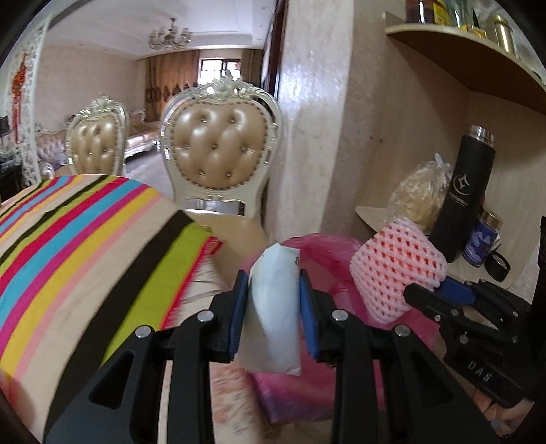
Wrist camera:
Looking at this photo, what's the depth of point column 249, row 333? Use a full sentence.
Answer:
Point column 249, row 333 appears at a camera distance of 9.5 cm.
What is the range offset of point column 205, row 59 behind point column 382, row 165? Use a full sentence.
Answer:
Along the viewing axis, point column 205, row 59 lies beyond point column 382, row 165 by 332.2 cm.
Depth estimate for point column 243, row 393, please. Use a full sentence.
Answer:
Looking through the camera, point column 243, row 393 is about 13.0 cm away.
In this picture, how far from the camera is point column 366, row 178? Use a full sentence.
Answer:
From the lens, point column 366, row 178 is about 37.8 cm away.
